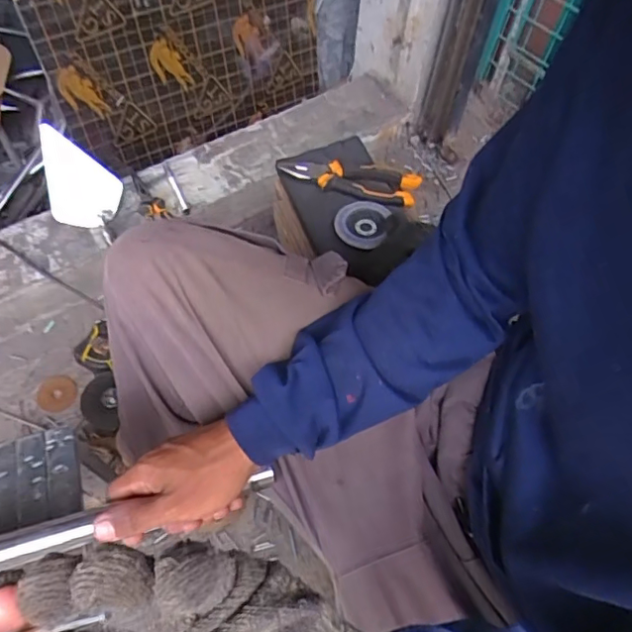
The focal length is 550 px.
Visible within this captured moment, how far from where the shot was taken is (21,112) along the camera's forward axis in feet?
4.776

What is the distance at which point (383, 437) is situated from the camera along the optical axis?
450 mm

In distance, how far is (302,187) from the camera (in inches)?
30.36

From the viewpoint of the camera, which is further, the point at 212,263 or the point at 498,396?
the point at 212,263

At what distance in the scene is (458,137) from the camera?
124.0 centimetres

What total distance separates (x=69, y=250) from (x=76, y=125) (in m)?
0.248

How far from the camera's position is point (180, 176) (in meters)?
1.044

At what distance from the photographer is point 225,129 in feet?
3.903

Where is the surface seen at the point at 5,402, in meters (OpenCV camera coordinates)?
(-0.512, 0.143, 0.909)

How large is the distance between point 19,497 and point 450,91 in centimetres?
102.7

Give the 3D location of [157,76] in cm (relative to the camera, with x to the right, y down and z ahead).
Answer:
(-30.0, -45.2, 104.1)

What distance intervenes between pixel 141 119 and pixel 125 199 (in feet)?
0.595

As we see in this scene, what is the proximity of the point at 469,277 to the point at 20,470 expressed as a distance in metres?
0.409

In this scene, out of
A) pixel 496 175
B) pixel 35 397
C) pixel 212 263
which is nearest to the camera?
pixel 496 175

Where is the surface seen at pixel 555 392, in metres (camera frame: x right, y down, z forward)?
(0.149, 0.048, 0.344)

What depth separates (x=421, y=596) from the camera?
0.405 metres

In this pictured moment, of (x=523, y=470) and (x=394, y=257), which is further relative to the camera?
(x=394, y=257)

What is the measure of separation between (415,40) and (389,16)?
0.074 m

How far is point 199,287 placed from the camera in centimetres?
47.4

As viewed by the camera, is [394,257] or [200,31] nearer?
[394,257]

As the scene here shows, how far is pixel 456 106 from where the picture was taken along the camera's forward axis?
1126mm

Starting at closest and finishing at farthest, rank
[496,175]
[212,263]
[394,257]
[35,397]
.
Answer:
[496,175] < [212,263] < [394,257] < [35,397]

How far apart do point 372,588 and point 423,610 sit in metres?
0.039
